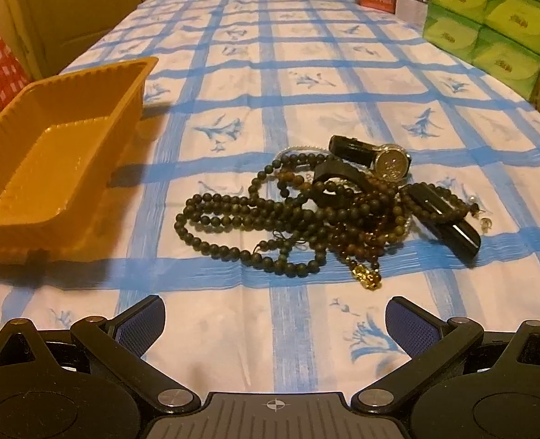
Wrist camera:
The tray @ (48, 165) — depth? About 33.7 centimeters
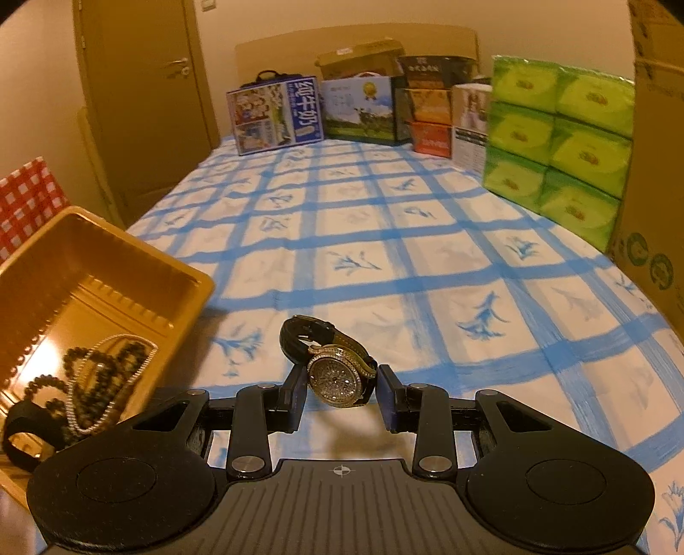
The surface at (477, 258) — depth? About 34.3 centimeters
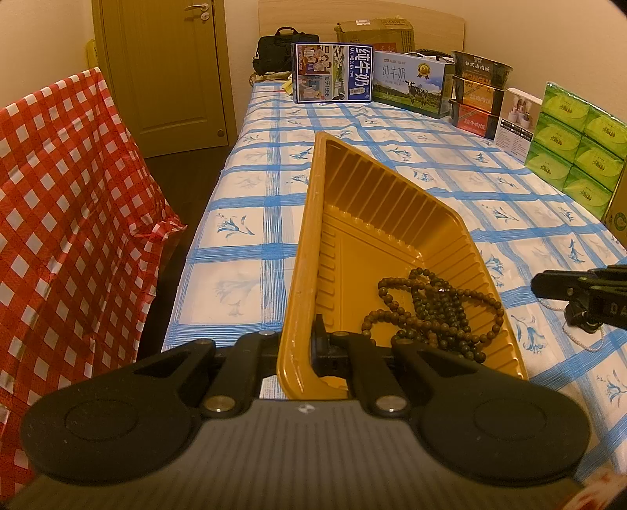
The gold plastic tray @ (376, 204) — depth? About 32.4 centimeters
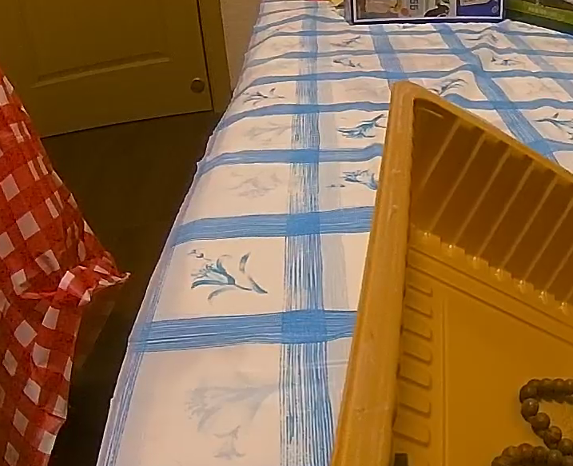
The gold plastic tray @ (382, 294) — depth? About 15.3 centimeters
